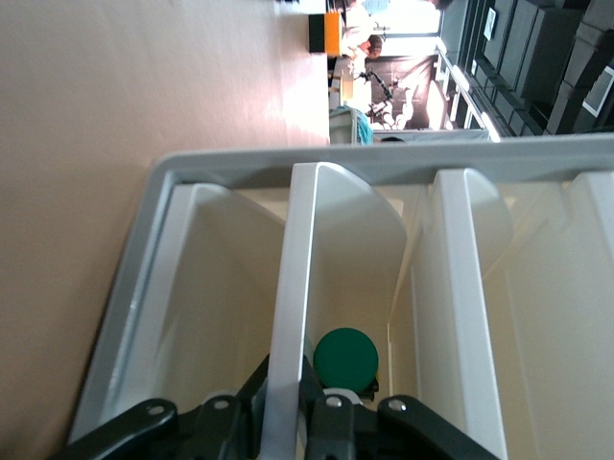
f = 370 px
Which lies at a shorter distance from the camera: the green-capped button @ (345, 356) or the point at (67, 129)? The point at (67, 129)
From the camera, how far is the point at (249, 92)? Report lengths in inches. 14.7 in
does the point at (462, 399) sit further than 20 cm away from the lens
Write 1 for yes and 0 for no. 0
